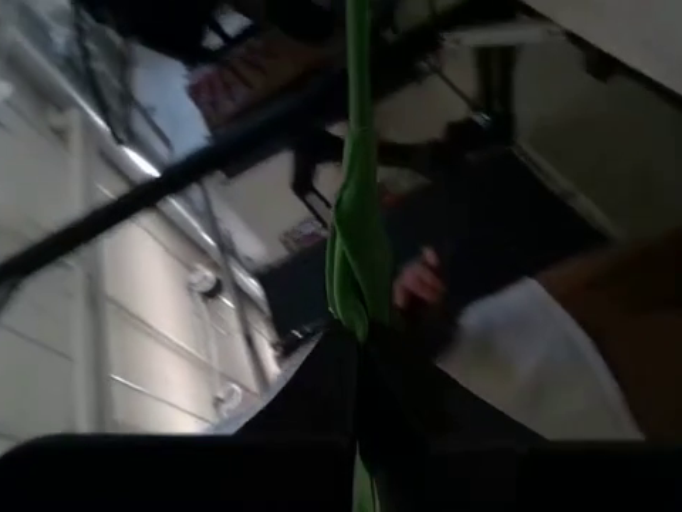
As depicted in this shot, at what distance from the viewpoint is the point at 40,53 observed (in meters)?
3.884

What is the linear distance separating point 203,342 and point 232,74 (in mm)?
2521

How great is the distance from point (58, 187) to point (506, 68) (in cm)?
387.3

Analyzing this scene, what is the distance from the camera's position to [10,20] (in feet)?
12.180

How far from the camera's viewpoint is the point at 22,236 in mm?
2808

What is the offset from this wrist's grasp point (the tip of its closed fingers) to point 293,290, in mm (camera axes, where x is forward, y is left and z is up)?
(2611, 287, -186)

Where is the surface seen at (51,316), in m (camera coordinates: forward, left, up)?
(2.853, 1.855, -0.387)

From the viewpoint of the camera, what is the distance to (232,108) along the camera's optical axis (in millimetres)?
3473

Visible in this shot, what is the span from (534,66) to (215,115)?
10.459ft

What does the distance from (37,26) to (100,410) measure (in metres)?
3.583

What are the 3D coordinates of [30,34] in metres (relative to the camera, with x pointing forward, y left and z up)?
(3.871, 2.705, 1.926)

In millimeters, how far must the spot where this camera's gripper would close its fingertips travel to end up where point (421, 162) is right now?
781

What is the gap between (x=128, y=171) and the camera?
15.430 feet

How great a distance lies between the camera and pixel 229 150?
0.632 metres

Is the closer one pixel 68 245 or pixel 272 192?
pixel 68 245

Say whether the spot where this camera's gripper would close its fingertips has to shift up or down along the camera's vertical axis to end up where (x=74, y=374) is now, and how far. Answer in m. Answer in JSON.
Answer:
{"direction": "down", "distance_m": 0.726}

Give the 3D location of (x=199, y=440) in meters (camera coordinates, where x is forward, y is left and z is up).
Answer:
(0.035, 0.011, -0.014)

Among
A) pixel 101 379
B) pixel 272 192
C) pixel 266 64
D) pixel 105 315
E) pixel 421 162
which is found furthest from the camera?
pixel 272 192

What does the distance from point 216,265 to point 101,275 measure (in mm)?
2366

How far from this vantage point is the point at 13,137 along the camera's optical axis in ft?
11.216

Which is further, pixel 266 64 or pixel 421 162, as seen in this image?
pixel 266 64

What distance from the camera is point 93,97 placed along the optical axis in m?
4.382

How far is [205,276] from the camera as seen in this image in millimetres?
5076

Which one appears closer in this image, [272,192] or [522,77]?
[522,77]

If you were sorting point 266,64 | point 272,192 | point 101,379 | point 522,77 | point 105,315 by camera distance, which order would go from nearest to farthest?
point 522,77
point 101,379
point 105,315
point 266,64
point 272,192

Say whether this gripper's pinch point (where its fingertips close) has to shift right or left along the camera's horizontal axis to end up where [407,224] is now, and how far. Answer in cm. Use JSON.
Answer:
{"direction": "right", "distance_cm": 36.5}

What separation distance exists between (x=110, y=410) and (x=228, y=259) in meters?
2.860
